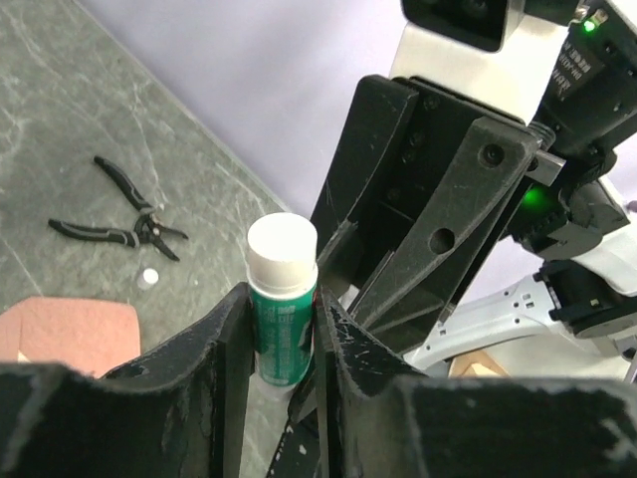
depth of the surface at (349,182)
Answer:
0.169 m
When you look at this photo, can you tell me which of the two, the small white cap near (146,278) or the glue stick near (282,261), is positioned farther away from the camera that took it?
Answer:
the small white cap
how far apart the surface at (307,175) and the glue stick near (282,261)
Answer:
0.723 m
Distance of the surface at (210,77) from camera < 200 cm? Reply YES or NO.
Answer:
YES
